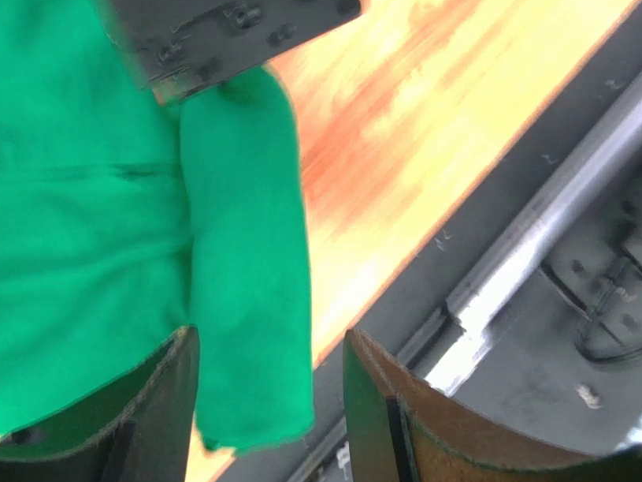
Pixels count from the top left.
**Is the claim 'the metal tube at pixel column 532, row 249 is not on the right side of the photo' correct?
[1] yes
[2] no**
2

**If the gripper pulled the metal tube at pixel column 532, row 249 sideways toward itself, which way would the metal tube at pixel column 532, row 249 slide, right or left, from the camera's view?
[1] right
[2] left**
2

